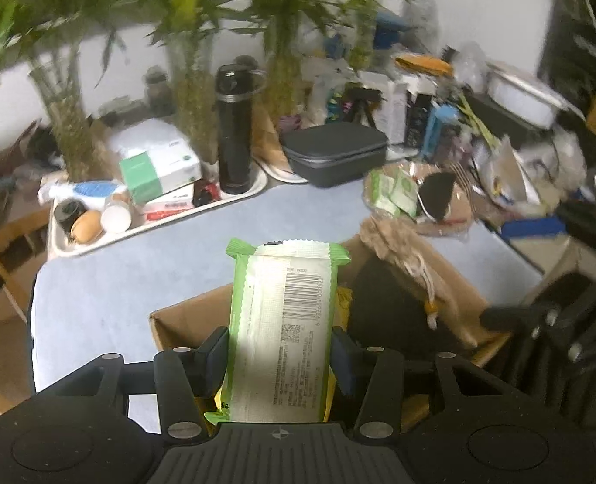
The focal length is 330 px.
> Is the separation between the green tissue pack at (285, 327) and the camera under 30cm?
Yep
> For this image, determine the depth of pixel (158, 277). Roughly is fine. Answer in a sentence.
In this image, the depth of pixel (158, 277) is roughly 45cm.
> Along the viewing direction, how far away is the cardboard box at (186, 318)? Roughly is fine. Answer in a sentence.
The z-distance from the camera to the cardboard box at (186, 318) is 24cm.
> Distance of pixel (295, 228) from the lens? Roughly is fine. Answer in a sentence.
Along the camera's viewing axis, pixel (295, 228) is 55cm out.
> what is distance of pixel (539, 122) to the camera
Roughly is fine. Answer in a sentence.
Pixel (539, 122) is at a depth of 62cm.
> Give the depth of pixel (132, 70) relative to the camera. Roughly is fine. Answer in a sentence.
Looking through the camera, pixel (132, 70) is about 88cm away.
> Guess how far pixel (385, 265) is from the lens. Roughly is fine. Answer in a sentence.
Relative to the camera, pixel (385, 265) sits at a depth of 26cm.
